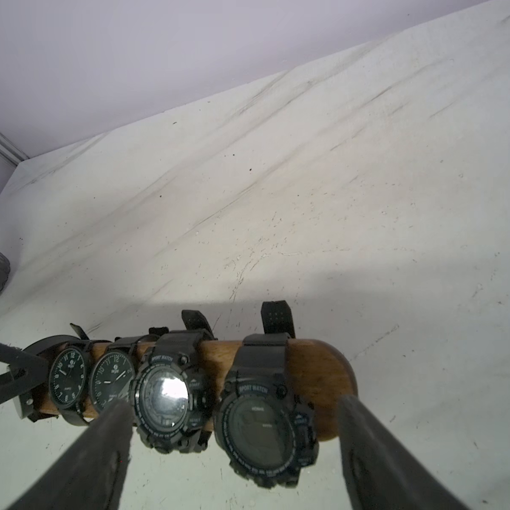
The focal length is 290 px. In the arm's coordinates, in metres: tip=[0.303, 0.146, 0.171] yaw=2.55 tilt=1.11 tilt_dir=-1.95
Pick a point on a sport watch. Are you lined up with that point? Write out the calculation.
Sport watch: at (263, 423)
Going straight down, the gripper lands at: (270, 425)
Gap right in the image ≈ -0.004 m
Gap up in the image ≈ 0.000 m
Image right, in the arm's axes = (cos(yaw), sin(yaw)) = (cos(2.55), sin(2.55)) = (-0.830, 0.558)
Image up, in the arm's axes = (-sin(yaw), cos(yaw)) = (-0.558, -0.830)
Move = gap right × image right + gap up × image up = -0.004 × (-0.830, 0.558) + 0.000 × (-0.558, -0.830) = (0.003, -0.002) m
New position = tip + move = (0.303, 0.146) + (0.003, -0.002) = (0.306, 0.144) m
Length of the move = √(0.003² + (-0.002)²) = 0.004 m
Lined up (within 0.02 m)? 0.004 < 0.02, so yes
